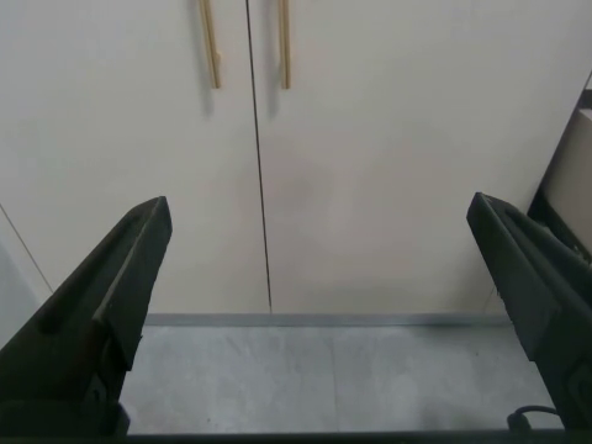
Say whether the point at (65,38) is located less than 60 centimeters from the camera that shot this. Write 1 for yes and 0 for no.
1
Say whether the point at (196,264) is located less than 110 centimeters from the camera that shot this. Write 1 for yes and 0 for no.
1
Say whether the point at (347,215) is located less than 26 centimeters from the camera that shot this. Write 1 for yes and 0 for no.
0
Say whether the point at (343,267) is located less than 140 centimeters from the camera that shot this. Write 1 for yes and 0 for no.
1
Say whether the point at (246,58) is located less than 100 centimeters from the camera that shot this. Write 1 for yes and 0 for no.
1
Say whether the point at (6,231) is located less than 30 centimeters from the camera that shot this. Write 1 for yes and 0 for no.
0
